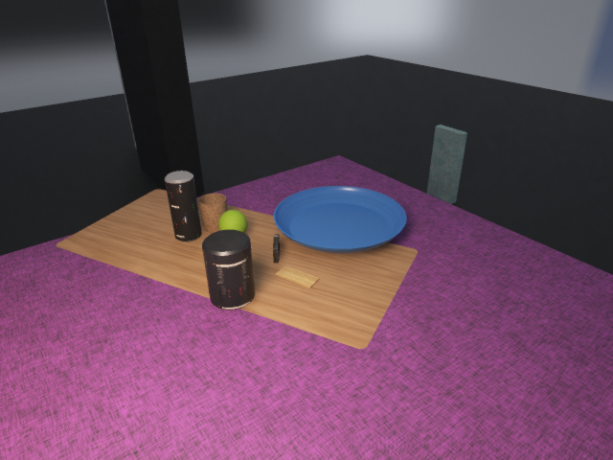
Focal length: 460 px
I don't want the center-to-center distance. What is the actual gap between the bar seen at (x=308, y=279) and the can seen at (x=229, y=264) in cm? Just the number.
5.4
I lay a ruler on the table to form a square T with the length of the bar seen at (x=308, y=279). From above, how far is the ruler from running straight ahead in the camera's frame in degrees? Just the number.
33
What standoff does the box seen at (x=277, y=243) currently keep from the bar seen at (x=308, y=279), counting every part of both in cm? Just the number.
1.8
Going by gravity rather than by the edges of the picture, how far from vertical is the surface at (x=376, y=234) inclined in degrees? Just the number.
90
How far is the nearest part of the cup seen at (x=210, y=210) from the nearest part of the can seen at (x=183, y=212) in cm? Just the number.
0.6
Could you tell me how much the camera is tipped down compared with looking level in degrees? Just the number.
30
